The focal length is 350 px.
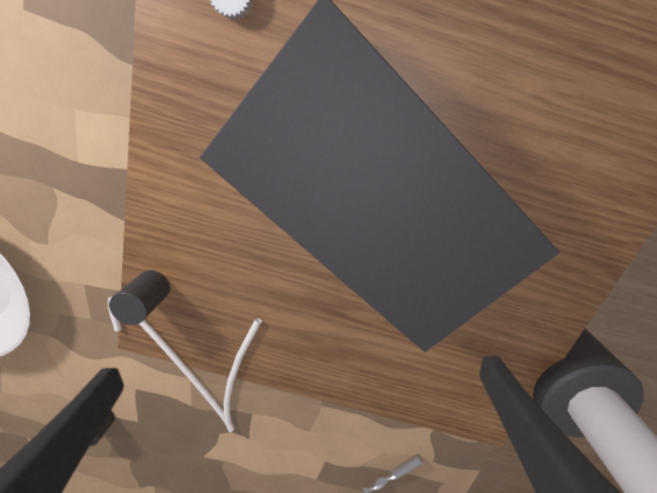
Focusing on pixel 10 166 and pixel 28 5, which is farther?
pixel 10 166

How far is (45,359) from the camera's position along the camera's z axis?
1.211ft

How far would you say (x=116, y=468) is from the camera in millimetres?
430

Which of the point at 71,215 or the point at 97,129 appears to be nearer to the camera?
the point at 97,129

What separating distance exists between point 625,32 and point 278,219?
0.859ft

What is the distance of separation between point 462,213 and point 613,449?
235 millimetres

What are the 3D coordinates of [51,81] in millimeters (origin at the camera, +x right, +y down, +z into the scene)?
(-210, -125, 262)

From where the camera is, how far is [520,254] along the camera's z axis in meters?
0.225

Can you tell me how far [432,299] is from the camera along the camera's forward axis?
0.242m

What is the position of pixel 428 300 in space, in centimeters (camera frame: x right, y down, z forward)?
(7.0, 3.8, 24.2)

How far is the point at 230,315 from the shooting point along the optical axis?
33.3 centimetres

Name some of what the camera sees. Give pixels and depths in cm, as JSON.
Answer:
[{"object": "cylinder", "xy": [140, 297], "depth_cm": 28.4}, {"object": "box", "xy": [375, 183], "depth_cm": 21.3}]

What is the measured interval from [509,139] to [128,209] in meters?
0.314

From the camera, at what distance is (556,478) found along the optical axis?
7.0cm

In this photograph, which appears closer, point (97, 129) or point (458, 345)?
point (97, 129)

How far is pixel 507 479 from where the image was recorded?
1.642 meters

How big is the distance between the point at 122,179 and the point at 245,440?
0.309 m

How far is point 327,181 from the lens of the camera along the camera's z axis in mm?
215
